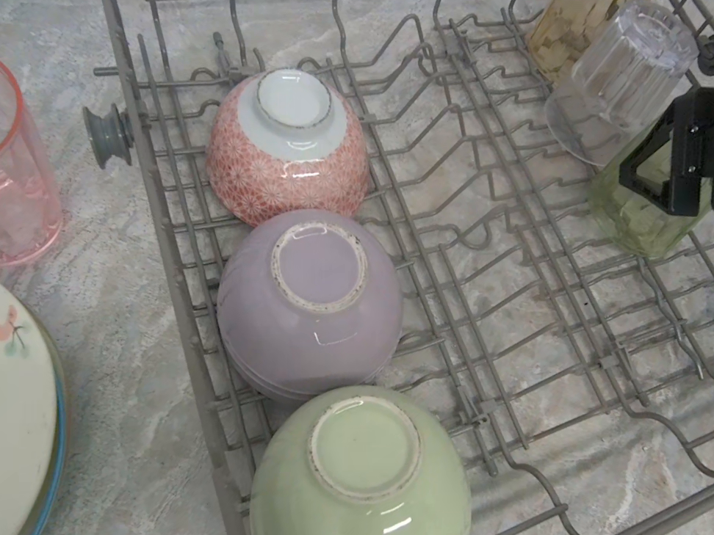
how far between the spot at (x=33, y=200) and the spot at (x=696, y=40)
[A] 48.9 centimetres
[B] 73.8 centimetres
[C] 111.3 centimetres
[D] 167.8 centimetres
[A]
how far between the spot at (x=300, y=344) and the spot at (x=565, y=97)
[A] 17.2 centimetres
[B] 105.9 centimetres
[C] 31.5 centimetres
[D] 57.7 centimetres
[C]
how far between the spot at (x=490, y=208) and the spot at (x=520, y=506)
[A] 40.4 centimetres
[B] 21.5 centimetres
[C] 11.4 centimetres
[B]
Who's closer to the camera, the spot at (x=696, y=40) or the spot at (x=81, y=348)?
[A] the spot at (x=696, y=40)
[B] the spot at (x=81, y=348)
[B]
